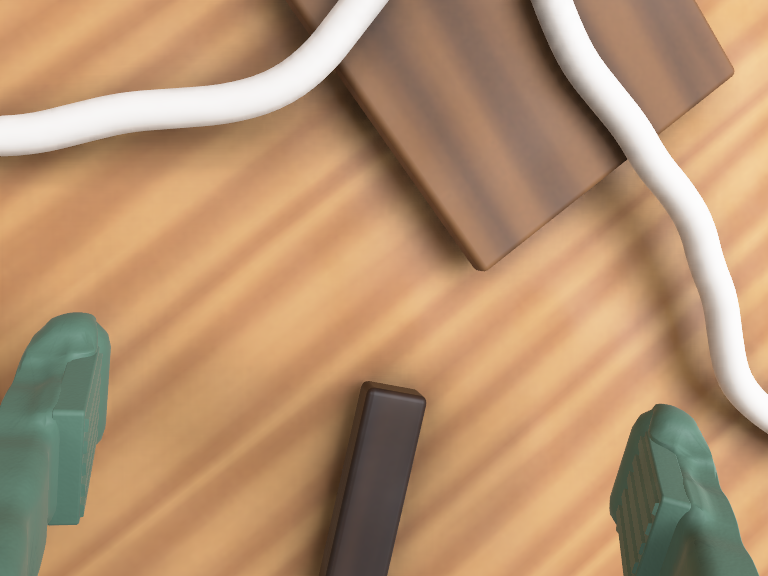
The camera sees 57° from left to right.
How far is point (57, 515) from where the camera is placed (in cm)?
13.5

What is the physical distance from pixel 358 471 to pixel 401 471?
0.012 metres

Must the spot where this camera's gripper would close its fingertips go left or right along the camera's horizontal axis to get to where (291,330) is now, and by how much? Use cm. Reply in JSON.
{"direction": "left", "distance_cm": 2.3}

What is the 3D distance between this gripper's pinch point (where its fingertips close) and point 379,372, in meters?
0.036

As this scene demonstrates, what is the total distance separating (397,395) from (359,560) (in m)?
0.048

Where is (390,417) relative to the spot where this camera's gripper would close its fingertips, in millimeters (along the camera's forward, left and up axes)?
(25, -5, -5)

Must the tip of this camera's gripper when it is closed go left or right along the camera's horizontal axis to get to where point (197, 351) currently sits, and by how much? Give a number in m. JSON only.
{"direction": "left", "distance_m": 0.049}

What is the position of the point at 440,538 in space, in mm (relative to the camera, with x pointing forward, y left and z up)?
(218, -17, -78)

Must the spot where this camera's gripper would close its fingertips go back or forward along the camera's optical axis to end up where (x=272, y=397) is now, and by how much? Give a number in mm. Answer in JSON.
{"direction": "forward", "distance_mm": 29}

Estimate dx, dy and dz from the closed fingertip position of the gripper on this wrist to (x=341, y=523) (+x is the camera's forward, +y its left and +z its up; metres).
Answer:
(0.025, 0.009, -0.035)

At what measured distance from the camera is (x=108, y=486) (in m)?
0.196

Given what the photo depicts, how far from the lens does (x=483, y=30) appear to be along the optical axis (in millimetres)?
194

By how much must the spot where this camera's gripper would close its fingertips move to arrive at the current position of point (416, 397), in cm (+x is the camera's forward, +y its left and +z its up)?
(2.7, -1.2, 0.1)

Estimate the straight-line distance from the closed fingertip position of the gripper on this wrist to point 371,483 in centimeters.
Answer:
3.5

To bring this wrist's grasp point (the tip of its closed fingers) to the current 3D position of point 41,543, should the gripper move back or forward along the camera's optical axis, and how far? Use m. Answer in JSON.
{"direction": "back", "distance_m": 0.056}

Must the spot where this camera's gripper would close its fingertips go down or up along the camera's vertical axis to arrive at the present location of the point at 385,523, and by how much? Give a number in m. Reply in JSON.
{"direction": "down", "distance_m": 0.035}

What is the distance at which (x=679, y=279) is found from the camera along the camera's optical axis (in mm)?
228

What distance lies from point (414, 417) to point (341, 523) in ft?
0.118

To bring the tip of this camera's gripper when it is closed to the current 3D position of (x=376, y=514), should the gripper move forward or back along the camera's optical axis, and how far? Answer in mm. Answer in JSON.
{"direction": "forward", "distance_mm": 26}

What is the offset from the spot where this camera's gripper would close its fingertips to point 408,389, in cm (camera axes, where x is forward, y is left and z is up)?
(3.4, -1.0, 0.2)
